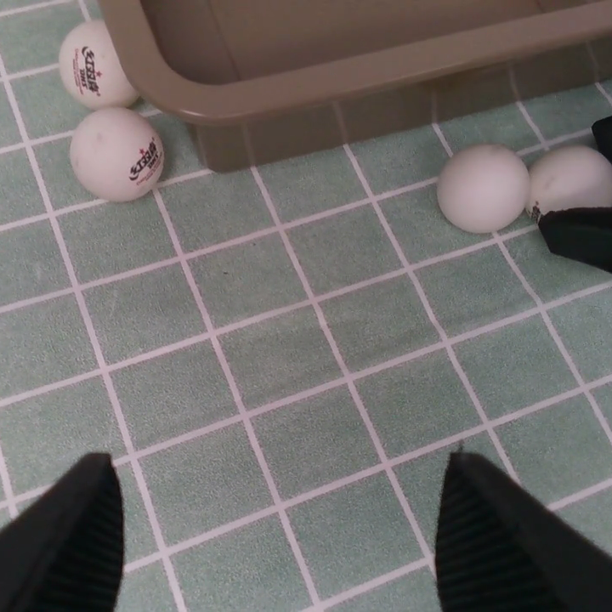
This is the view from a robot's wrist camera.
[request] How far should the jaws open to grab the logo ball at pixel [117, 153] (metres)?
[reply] about 0.041 metres
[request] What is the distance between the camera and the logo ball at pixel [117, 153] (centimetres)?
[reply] about 32.3 centimetres
